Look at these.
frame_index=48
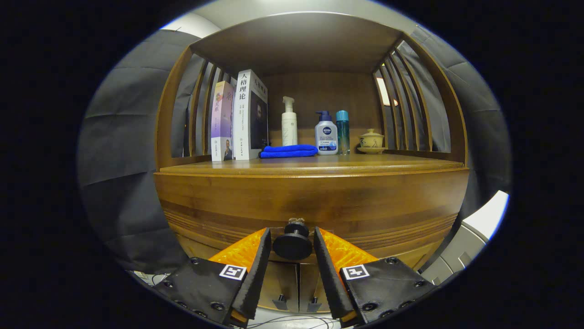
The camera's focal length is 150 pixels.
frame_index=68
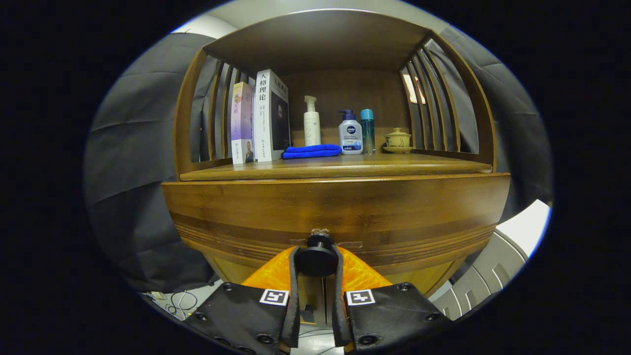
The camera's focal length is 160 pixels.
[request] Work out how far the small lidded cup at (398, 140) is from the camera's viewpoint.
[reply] 0.405 m
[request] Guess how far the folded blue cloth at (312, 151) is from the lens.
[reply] 0.368 m
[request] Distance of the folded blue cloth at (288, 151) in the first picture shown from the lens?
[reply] 0.352 m
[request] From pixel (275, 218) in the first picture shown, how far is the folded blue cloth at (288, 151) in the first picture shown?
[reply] 0.220 m
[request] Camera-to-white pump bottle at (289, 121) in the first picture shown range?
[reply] 0.393 m
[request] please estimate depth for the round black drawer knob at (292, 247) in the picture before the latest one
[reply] 0.121 m
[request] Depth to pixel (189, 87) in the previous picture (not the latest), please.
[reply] 0.648 m
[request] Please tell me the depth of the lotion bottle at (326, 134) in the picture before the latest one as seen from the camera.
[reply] 0.387 m
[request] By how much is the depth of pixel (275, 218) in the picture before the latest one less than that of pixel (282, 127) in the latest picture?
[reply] 0.236 m
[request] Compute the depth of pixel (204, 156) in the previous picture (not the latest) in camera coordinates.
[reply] 0.329 m
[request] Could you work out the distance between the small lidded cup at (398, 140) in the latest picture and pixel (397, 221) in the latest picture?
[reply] 0.338 m
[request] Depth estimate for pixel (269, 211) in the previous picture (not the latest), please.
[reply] 0.165 m
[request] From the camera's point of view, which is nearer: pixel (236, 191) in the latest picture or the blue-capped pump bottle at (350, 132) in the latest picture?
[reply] pixel (236, 191) in the latest picture
